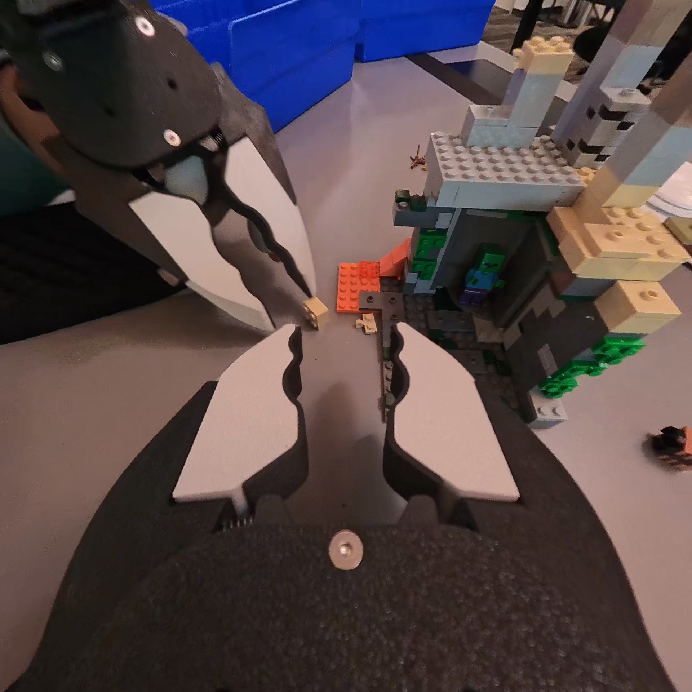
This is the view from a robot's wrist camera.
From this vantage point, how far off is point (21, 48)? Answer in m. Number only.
0.109

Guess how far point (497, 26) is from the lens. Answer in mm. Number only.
3394

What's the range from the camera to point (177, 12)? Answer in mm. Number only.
378

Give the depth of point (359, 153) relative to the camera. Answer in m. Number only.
0.337

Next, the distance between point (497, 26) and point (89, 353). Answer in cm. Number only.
529.0

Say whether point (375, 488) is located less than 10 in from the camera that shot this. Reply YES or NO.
YES

